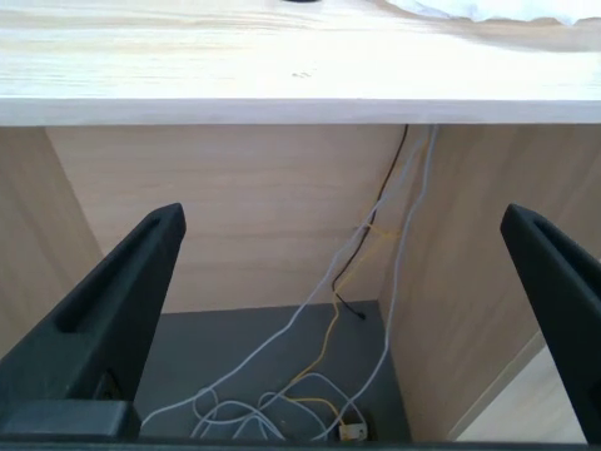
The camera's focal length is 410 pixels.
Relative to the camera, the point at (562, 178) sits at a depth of 0.480 m.
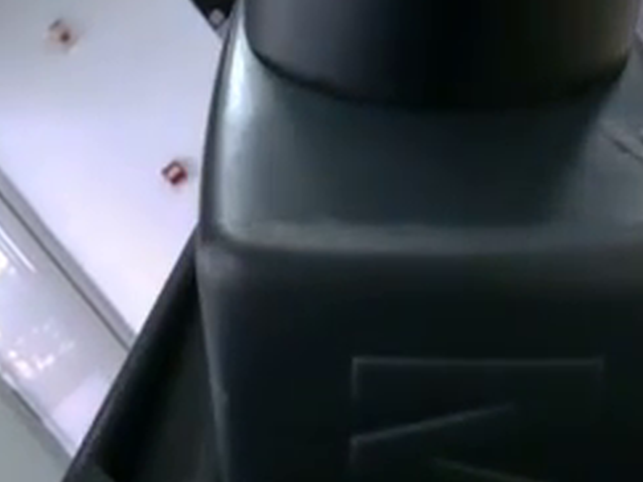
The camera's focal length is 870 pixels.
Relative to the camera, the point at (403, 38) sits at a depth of 0.064 m.
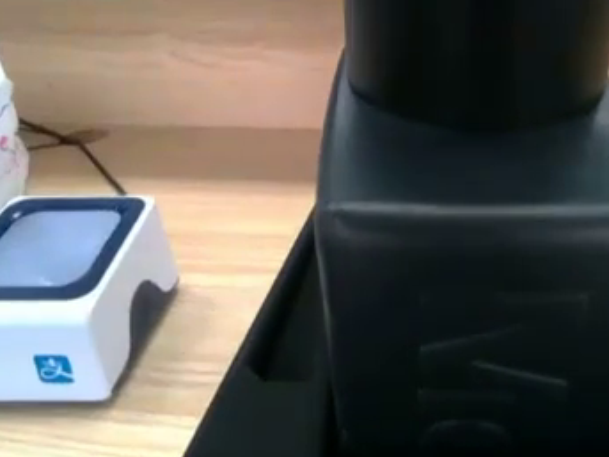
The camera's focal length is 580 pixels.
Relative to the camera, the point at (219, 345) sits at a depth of 0.360 m.
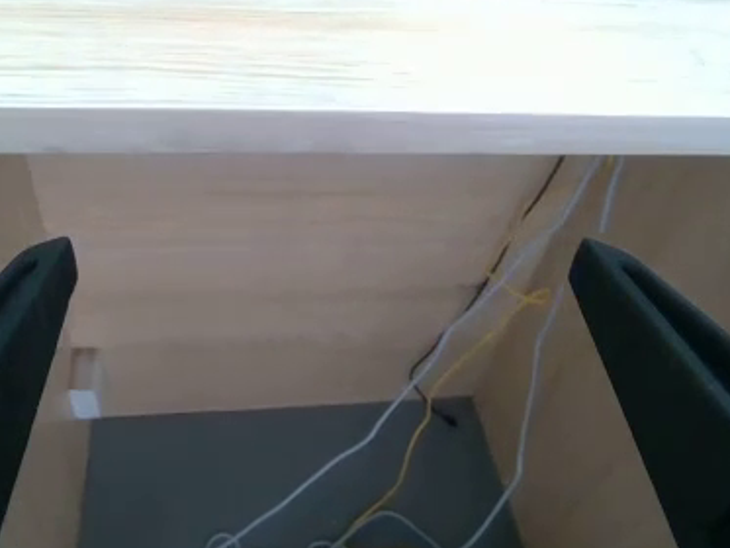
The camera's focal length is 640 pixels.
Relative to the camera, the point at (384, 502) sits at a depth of 1.095 m.
